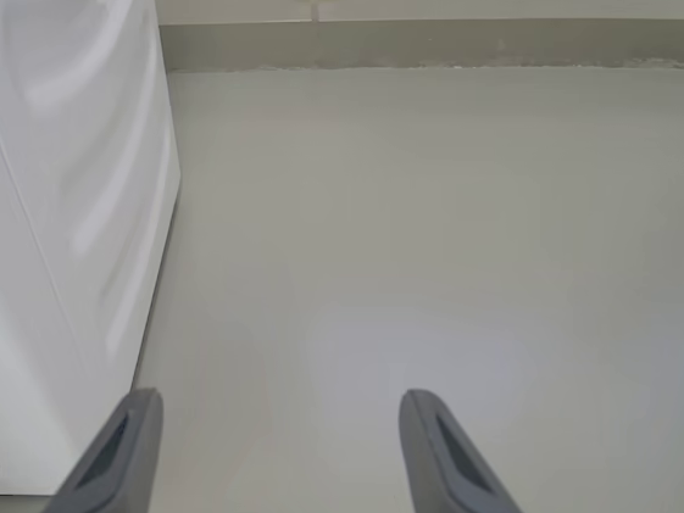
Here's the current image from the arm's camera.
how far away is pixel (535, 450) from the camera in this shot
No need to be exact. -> Approximately 45 cm.
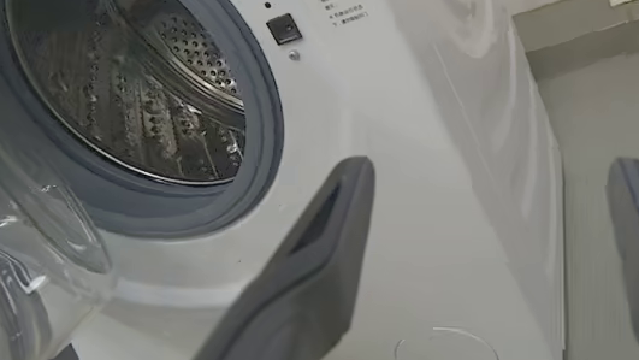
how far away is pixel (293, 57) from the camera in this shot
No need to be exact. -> Approximately 47 cm.
